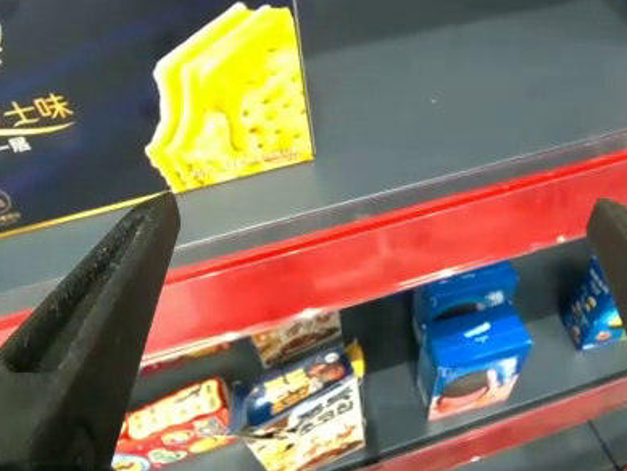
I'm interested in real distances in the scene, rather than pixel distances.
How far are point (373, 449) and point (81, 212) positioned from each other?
0.433 metres

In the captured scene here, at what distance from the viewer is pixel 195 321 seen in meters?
0.237

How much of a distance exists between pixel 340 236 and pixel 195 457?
0.431 meters

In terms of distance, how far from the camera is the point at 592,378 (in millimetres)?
585

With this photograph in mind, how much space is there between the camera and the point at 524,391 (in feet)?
1.906

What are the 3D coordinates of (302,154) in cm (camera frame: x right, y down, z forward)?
(-0.5, -3.8, 24.9)

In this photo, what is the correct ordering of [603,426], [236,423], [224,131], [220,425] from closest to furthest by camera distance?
[224,131] → [236,423] → [220,425] → [603,426]

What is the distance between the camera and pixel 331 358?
0.468m

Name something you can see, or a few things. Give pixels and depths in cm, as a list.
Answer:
- red lip (471,229): 24.8 cm

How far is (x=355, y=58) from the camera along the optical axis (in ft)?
1.010

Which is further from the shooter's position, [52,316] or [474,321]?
[474,321]

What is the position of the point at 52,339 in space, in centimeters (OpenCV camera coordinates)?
(-4.3, 1.7, 8.8)

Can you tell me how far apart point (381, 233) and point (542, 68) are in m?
0.145

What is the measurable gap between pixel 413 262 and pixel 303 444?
0.306 meters

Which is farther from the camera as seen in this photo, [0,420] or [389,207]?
[389,207]

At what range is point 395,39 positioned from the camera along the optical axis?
31.7 centimetres

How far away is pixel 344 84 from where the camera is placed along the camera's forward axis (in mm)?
293

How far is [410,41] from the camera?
315 millimetres
